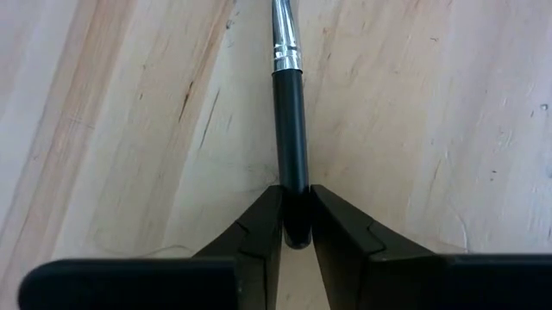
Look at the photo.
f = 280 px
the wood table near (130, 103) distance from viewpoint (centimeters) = 12
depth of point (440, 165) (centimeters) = 11
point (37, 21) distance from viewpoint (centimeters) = 12
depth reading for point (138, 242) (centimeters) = 11
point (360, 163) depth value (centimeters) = 11
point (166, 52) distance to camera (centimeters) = 12
